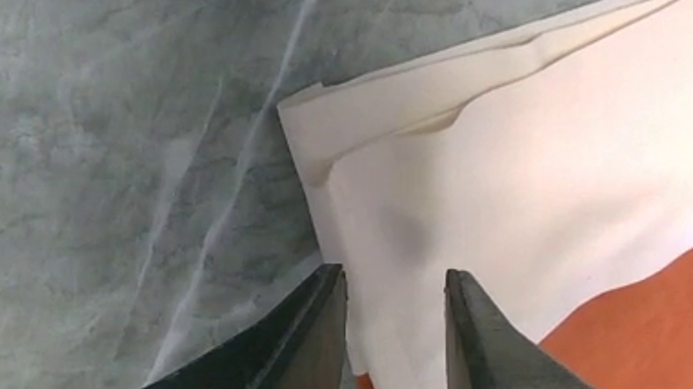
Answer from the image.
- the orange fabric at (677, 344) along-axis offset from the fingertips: 33 mm
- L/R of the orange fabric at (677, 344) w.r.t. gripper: right
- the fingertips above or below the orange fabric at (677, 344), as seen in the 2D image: above
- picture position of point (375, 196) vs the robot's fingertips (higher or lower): higher
